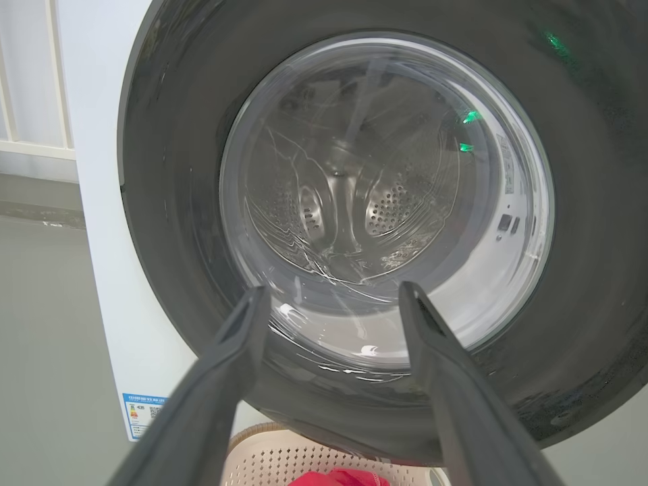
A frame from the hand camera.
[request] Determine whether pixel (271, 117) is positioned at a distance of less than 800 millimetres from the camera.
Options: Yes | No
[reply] Yes
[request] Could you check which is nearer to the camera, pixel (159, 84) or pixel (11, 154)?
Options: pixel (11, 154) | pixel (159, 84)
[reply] pixel (159, 84)
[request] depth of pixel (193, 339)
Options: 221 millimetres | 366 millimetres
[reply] 366 millimetres
